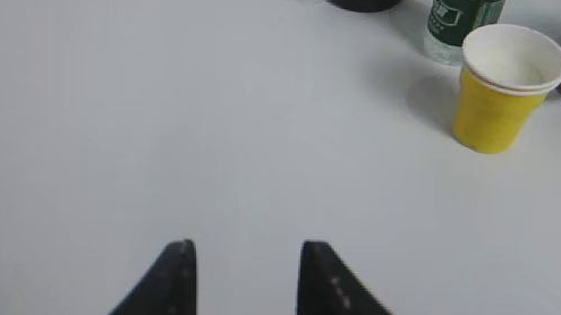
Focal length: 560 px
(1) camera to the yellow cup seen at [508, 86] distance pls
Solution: 394 millimetres, roughly.
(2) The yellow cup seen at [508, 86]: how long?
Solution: About 98 millimetres.
